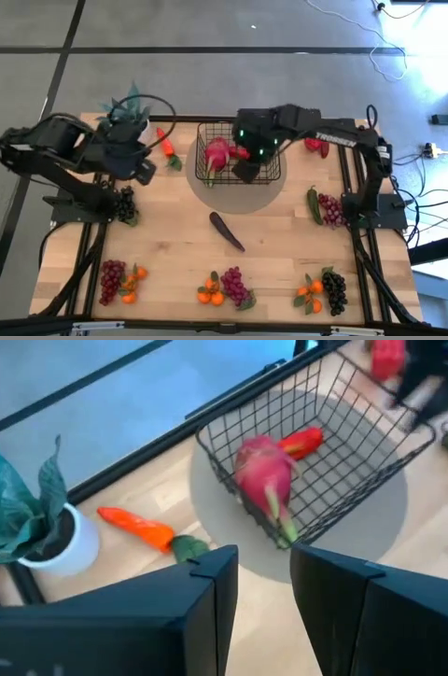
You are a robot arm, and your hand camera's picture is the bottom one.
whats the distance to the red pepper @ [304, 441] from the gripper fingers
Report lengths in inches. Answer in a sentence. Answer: The red pepper @ [304, 441] is located 17.6 inches from the end effector's fingertips.
